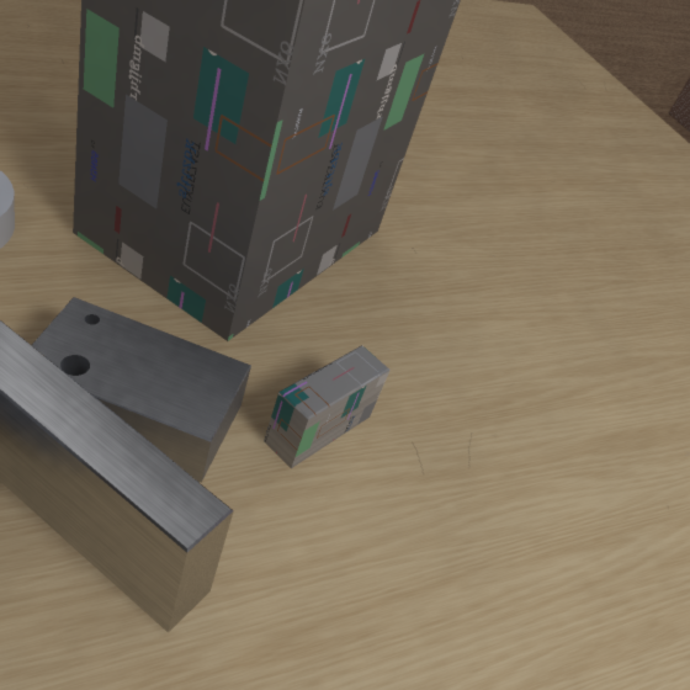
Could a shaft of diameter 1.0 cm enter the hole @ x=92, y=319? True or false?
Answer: False.
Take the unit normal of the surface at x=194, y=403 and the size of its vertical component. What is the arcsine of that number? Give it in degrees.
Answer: 90
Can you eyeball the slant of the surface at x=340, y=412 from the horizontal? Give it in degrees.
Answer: 90
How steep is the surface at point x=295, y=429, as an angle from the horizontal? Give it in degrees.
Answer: 90
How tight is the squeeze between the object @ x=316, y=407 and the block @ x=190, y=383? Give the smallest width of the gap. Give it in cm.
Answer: 1.6
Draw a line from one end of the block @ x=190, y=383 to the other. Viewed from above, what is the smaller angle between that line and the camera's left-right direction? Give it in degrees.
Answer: 15
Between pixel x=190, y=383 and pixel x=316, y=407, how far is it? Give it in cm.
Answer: 5.2
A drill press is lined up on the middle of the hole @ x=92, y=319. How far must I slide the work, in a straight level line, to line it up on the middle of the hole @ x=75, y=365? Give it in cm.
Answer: 2.7
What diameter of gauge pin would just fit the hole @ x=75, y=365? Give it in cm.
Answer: 1.1
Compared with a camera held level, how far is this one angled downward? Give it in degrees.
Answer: 42
